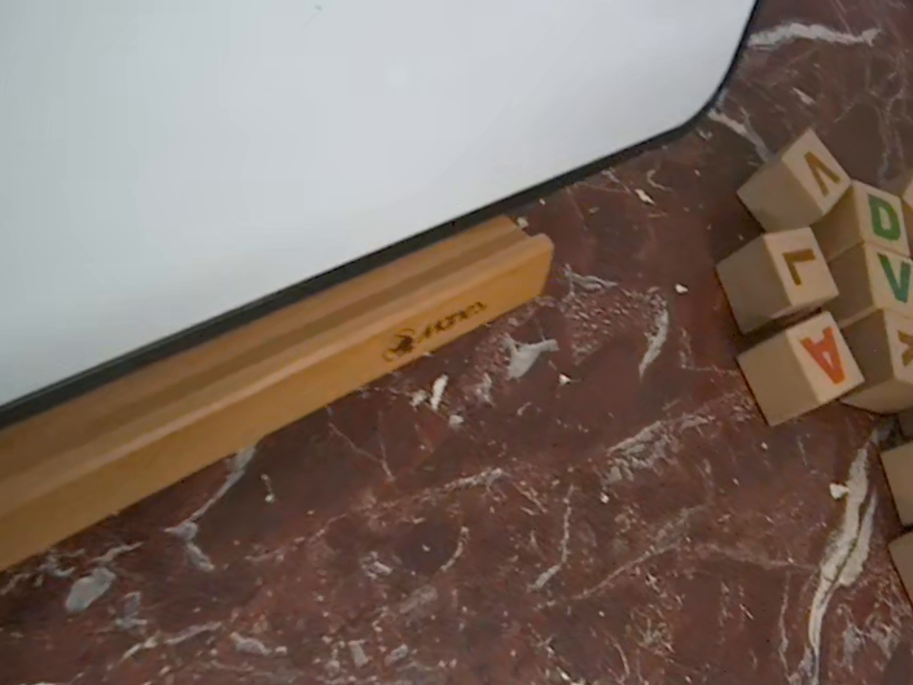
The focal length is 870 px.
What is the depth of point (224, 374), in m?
0.202
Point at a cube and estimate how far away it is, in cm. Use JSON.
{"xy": [802, 370], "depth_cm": 33.6}
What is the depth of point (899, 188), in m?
0.412
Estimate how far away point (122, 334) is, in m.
0.193
